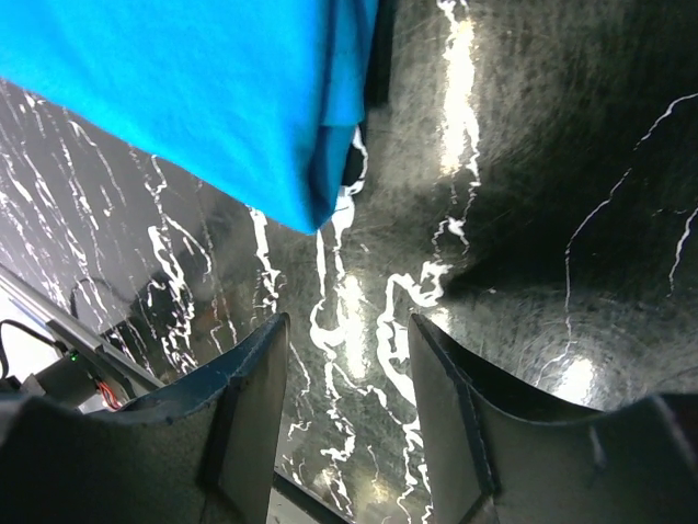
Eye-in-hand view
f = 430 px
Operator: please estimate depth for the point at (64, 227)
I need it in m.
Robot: 0.364 meters
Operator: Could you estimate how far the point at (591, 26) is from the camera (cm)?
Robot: 8.9 centimeters
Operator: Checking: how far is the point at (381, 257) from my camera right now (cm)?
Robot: 15.8 centimeters
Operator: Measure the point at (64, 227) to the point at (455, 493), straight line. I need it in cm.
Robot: 39.2 centimeters
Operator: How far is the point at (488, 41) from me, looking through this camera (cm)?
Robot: 10.2 centimeters
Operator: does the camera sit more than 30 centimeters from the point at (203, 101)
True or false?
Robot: false
